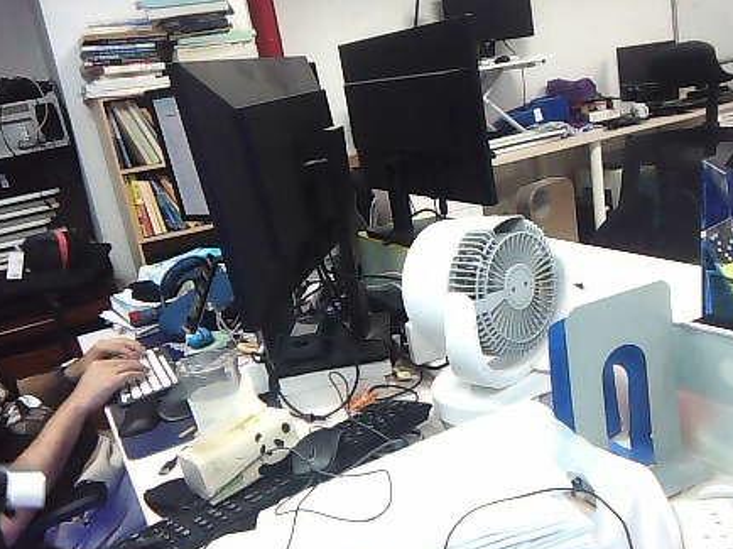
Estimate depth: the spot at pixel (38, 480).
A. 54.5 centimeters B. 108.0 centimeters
A
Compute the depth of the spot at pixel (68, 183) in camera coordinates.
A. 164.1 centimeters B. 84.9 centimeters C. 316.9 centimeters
C
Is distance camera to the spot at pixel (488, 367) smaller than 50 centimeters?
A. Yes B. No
B
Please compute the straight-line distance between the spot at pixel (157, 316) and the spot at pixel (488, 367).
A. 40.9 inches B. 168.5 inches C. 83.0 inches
A
